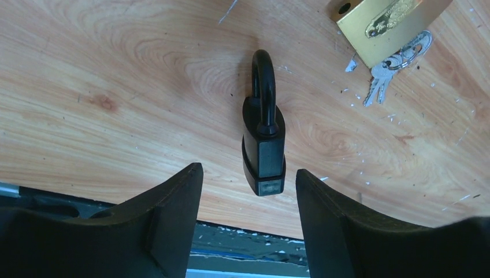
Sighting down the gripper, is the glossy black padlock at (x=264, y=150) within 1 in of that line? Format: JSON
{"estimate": true}
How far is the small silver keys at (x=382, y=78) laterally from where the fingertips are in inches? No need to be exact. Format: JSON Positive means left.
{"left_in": -4}
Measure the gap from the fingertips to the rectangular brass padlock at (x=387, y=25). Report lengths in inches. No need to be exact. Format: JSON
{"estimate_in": 5}
